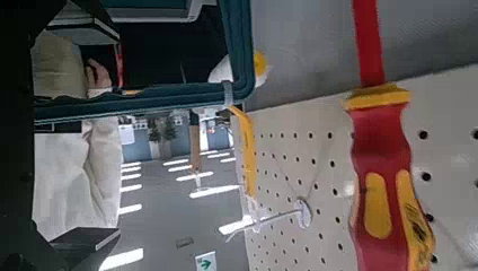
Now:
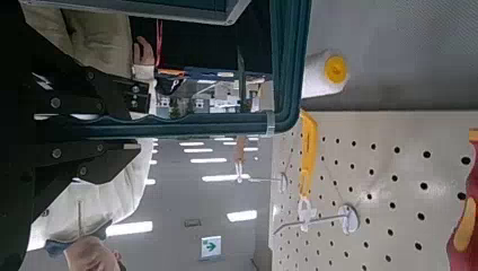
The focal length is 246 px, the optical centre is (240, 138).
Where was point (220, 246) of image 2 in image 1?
[215, 262]
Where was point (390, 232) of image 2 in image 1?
[337, 219]
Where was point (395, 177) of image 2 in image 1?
[332, 163]
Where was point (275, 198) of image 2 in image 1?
[242, 203]
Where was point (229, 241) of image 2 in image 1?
[224, 254]
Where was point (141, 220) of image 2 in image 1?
[132, 249]
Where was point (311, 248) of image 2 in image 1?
[278, 249]
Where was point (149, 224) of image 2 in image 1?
[140, 251]
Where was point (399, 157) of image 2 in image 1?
[333, 142]
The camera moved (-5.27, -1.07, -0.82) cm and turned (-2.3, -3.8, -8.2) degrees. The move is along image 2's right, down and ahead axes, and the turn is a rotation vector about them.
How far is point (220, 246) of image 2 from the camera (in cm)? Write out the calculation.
Match in image 1: (215, 262)
Lens distortion: small
Corrected for the turn = (215, 262) rotated by (2.3, 3.8, 8.2) degrees = (215, 246)
Parallax in x = 215 - 220 = -5 px, too small to triangulate
Estimated depth ~ 344.4 cm
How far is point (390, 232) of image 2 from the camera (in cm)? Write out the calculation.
Match in image 1: (337, 219)
Lens distortion: small
Corrected for the turn = (337, 219) rotated by (2.3, 3.8, 8.2) degrees = (343, 225)
Parallax in x = 343 - 390 = -47 px
Pixels from centre = 343 - 240 = 103 px
Depth = (focal length * move right - pixels from centre * move ahead) / parallax = (246 * (-5.27) - 103 * (-0.82)) / (-47) = (-1296.42 - (-84.46)) / (-47) = -1211.96 / (-47) = 25.8 cm
